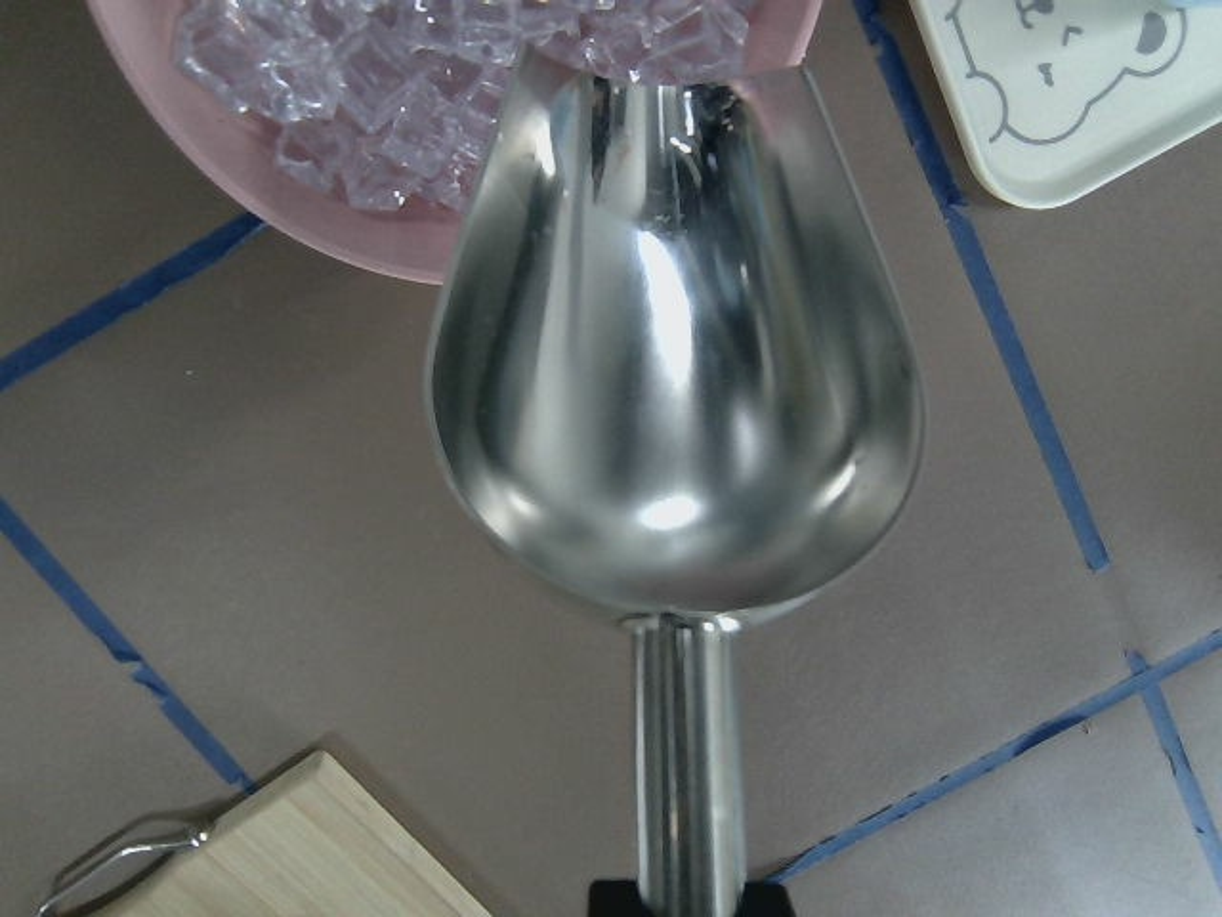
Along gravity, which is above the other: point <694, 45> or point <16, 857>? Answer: point <694, 45>
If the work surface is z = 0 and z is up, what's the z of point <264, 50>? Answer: approx. 6.3 cm
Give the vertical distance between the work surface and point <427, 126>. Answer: approx. 5.2 cm
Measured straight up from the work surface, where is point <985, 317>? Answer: approx. 0.0 cm
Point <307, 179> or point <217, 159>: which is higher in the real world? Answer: point <217, 159>
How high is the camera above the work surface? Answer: approx. 35.9 cm
